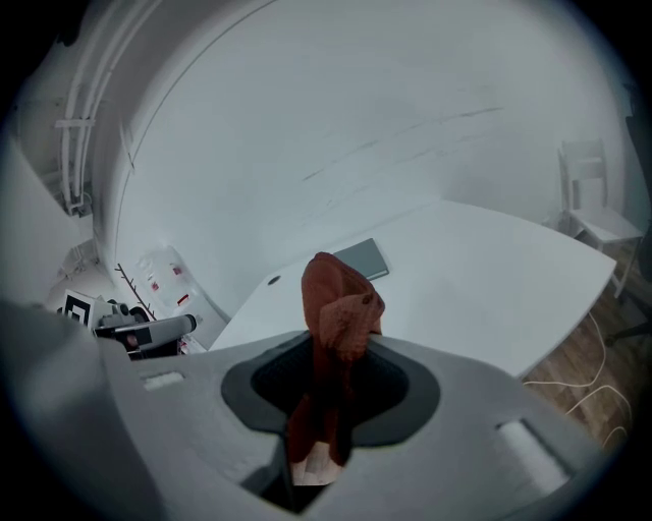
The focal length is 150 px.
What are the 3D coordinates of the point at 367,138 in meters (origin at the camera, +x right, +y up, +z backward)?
(0.161, 0.473, -0.514)

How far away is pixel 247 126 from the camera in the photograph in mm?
540

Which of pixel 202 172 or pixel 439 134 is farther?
pixel 202 172

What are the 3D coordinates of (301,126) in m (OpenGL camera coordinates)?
(-0.107, 0.547, -0.524)

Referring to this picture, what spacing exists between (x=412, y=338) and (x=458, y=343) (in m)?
0.063

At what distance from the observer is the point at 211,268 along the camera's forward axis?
0.916m

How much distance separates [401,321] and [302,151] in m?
0.687

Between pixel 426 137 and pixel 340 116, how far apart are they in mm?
358

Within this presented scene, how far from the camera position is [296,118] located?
1.675ft

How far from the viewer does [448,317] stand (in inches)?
7.05

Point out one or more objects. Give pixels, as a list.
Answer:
- crumpled rust-red cloth (335,304)

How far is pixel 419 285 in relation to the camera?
0.865 ft

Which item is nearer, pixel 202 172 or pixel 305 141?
pixel 305 141

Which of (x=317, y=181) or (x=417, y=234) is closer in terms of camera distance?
(x=417, y=234)

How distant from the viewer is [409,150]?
1.651ft

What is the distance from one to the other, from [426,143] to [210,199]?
109.4 centimetres

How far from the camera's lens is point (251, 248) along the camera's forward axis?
2.620 ft

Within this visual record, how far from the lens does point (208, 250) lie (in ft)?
2.825
